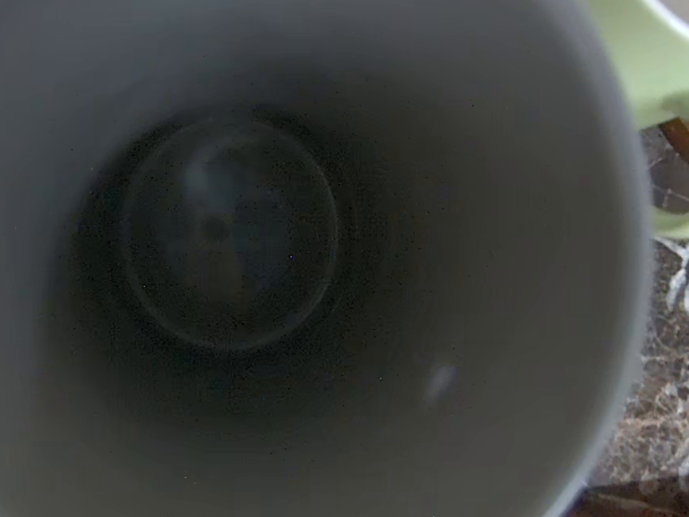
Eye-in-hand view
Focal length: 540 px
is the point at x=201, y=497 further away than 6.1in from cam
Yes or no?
no
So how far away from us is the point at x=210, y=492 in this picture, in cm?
8cm
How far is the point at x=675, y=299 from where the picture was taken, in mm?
266mm
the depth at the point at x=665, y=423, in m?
0.26m
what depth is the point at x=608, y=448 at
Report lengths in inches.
10in
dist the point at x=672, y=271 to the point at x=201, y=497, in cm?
25cm
